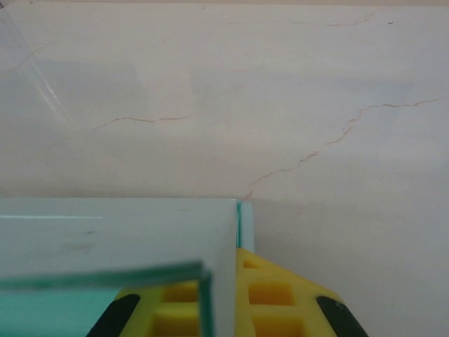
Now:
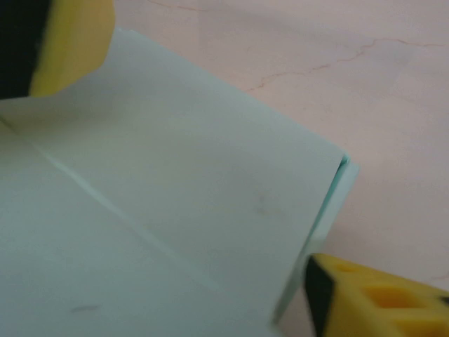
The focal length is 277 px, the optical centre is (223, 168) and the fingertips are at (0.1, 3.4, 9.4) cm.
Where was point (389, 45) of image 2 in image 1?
[377, 111]
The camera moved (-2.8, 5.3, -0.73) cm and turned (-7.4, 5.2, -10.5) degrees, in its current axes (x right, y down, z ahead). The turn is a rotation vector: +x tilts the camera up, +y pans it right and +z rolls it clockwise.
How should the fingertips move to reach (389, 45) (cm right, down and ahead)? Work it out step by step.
In image 1: (377, 111)
Lens distortion: small
Corrected for the turn = (377, 111) rotated by (7.4, -5.2, 10.5) degrees = (360, 103)
Shift in y = 103 − 45 = 58 px
Pixels from centre = 103 − 168 = -65 px
Depth = (focal length × move down − pixels from centre × move ahead) / shift = (277 × 5.3 − (-65) × (-0.73)) / 58 = (1468.1 − 47.45) / 58 = 1420.65 / 58 = 24.5 cm
Right of the camera ≈ 15.0 cm
Down from the camera ≈ -11.1 cm
Offset = (right, down, depth) − fingertips = (15.0, -11.1, 24.5) − (0.1, 3.4, 9.4) = (14.9, -14.5, 15.1) cm
Would closing now pinch that exact spot? no
